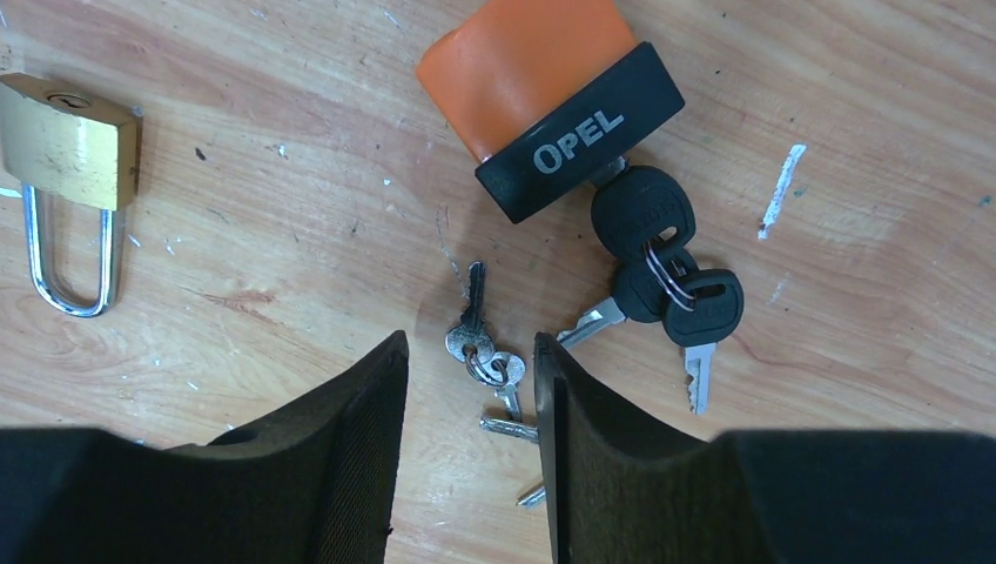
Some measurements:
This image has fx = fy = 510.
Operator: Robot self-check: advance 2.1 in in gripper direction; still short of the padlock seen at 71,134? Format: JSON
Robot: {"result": false}
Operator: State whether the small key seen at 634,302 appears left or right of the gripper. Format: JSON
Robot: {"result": "right"}
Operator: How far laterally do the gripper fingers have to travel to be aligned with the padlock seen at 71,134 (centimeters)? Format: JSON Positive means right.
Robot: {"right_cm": -10}
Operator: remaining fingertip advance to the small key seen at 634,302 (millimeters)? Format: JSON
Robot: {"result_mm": 6}
